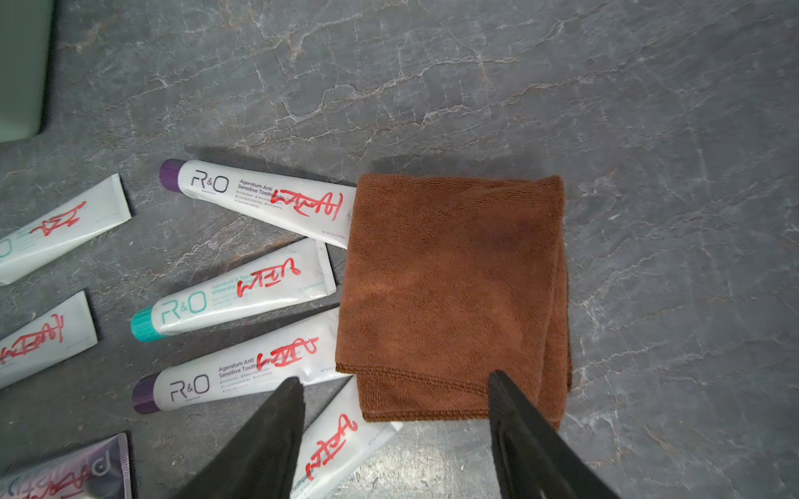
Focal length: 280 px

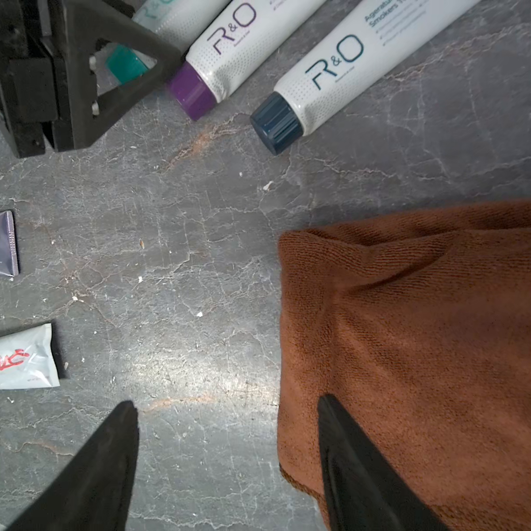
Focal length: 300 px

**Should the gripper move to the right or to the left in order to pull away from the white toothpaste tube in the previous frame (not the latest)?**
right

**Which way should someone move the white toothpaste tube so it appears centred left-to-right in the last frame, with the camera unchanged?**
left

